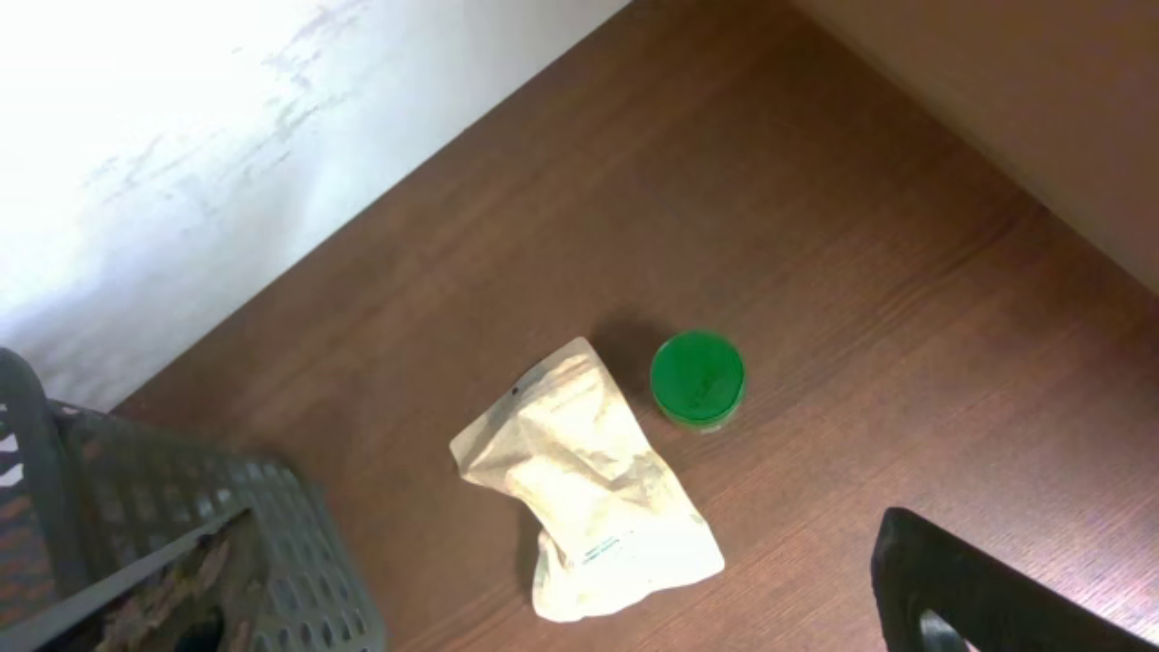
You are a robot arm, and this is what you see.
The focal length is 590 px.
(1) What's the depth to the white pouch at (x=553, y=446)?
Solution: Approx. 0.471 m
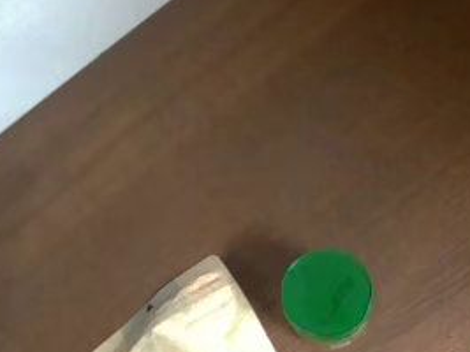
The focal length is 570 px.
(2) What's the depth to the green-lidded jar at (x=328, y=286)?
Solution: Approx. 0.416 m
